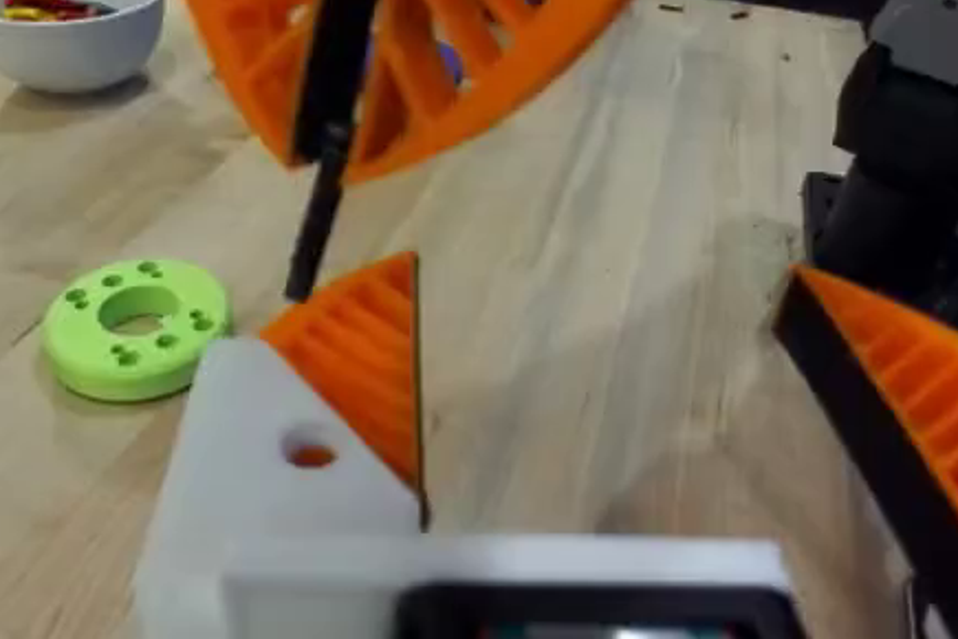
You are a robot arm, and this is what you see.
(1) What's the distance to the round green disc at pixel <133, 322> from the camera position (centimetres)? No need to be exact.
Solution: 41 centimetres
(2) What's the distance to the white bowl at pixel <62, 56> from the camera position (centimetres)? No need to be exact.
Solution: 57 centimetres
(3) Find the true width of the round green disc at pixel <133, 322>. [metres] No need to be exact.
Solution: 0.08 metres
